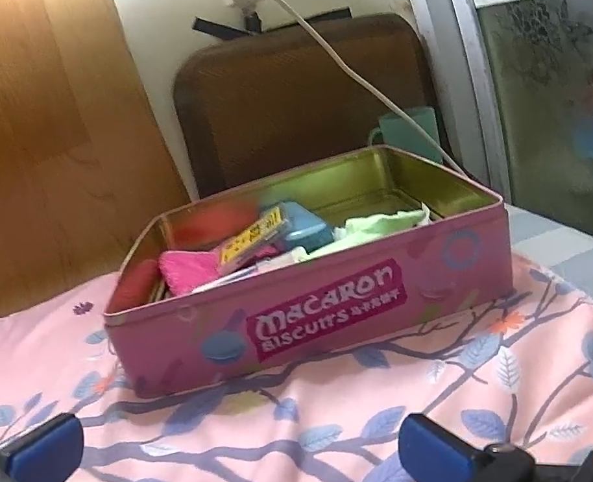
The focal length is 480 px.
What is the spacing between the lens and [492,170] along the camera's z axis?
71.3 cm

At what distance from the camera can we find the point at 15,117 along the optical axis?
0.56m

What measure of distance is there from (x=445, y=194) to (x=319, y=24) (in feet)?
1.08

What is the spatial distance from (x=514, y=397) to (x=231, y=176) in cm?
49.5

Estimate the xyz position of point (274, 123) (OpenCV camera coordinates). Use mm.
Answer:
(-28, -160, 646)

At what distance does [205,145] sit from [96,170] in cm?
15.2

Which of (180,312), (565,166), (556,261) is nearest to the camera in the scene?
(180,312)

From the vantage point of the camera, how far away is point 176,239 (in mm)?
607

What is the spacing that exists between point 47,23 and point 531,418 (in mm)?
670

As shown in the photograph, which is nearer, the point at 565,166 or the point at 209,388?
the point at 209,388

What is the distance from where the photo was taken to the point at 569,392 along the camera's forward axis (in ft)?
0.78

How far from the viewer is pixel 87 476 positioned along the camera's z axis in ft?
0.86

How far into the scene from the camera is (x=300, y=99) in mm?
645

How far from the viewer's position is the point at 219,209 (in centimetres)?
60.5

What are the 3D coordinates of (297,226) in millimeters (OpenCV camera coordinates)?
(1, -14, 485)

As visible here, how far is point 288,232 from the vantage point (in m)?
0.47

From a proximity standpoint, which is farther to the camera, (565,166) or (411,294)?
(565,166)
